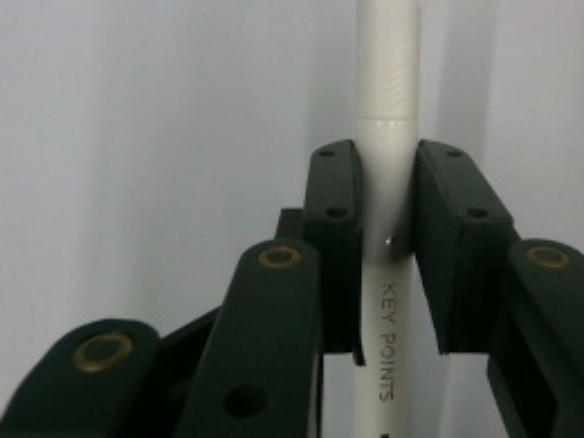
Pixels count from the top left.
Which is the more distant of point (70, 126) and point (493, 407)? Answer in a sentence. Between point (70, 126) and point (493, 407), the one lying at greater depth is point (70, 126).
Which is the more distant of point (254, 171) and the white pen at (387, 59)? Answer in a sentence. Between point (254, 171) and the white pen at (387, 59), the one lying at greater depth is point (254, 171).
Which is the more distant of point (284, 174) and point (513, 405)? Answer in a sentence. Between point (284, 174) and point (513, 405), the one lying at greater depth is point (284, 174).
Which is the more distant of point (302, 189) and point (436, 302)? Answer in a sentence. Between point (302, 189) and point (436, 302), the one lying at greater depth is point (302, 189).
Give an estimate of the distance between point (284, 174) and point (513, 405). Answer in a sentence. The straight-line distance between point (284, 174) and point (513, 405) is 9.4 centimetres.
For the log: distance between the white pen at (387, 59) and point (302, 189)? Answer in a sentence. Taking depth into account, the white pen at (387, 59) and point (302, 189) are 5.8 centimetres apart.
